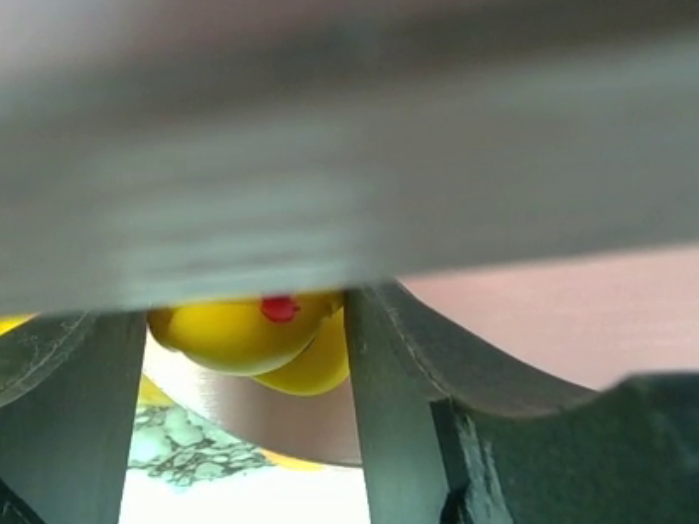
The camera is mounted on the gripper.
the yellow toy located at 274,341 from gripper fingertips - 3.0cm
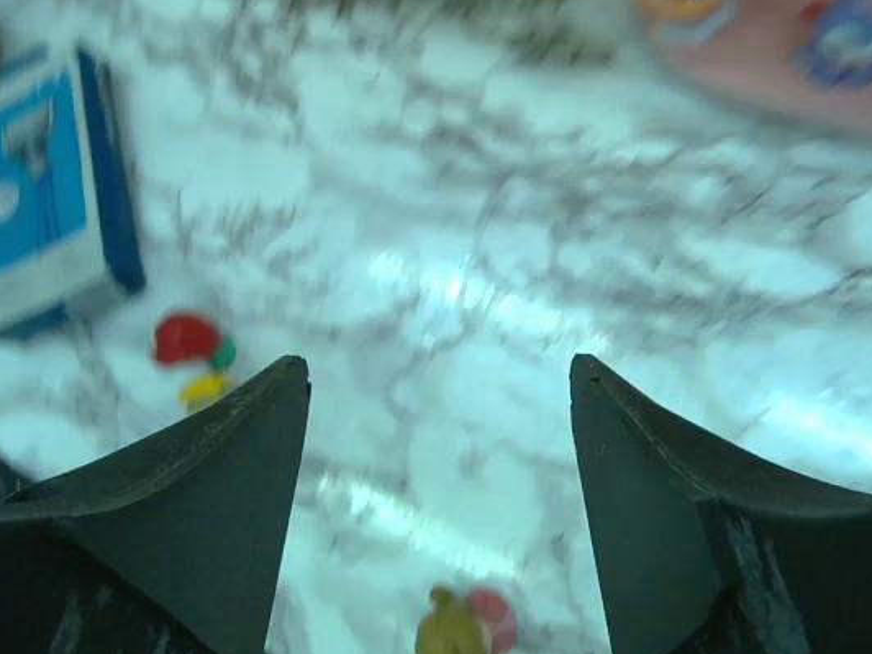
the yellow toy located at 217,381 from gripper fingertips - 23.4cm
